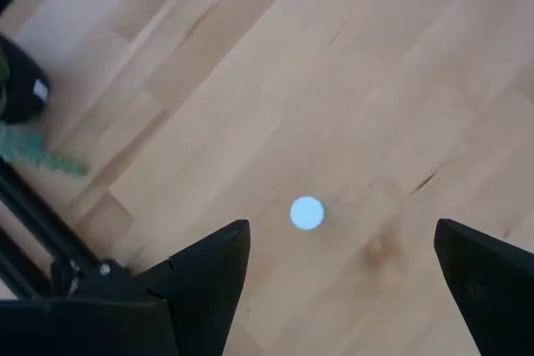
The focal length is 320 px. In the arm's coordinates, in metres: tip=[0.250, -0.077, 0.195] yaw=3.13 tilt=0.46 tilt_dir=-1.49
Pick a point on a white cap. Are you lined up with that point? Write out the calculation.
White cap: at (307, 208)
Going straight down, the gripper lands at: (332, 222)
Offset right in the image ≈ -0.021 m
Offset up in the image ≈ 0.013 m
Image right, in the arm's axes = (cos(yaw), sin(yaw)) = (cos(3.13), sin(3.13)) = (-1.000, 0.012)
Image up, in the arm's axes = (-sin(yaw), cos(yaw)) = (-0.012, -1.000)
Move = offset right × image right + offset up × image up = -0.021 × (-1.000, 0.012) + 0.013 × (-0.012, -1.000) = (0.021, -0.013) m
Goal = tip + move = (0.250, -0.077) + (0.021, -0.013) = (0.271, -0.090) m
Length of the move = √(0.021² + (-0.013)²) = 0.025 m
Lined up (within 0.02 m)? 0.025 ≥ 0.02, so no
